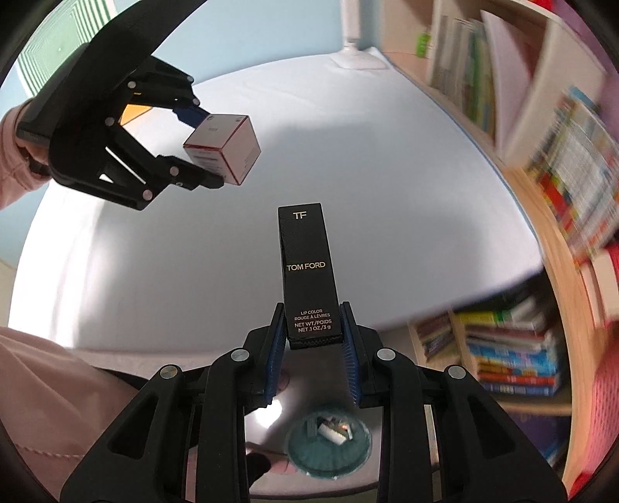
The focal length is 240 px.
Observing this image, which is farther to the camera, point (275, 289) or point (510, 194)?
point (510, 194)

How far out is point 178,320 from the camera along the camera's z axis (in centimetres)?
20.8

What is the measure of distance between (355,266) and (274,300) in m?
0.080

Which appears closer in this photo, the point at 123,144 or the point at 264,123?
the point at 123,144

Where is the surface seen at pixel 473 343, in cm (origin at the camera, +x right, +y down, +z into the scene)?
(40.1, 22.9, 45.9)

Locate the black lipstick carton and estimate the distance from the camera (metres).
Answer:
[309,271], 0.120 metres

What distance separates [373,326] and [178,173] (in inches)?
7.73

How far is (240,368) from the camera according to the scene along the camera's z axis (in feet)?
0.224

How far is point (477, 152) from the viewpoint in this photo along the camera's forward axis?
276mm

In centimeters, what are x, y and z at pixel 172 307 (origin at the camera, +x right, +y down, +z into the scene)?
(-14.6, 5.8, 21.4)

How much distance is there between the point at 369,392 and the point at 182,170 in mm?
170

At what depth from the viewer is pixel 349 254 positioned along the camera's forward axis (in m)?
0.224

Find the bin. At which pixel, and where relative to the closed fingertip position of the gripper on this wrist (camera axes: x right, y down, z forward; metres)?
(329,444), offset (0.062, 0.665, 0.524)

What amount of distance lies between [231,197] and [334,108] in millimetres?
227

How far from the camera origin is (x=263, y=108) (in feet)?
1.188

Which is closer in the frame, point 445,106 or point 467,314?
point 445,106

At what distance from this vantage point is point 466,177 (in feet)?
0.834

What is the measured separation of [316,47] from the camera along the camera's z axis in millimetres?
484

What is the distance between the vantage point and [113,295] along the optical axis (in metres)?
0.226
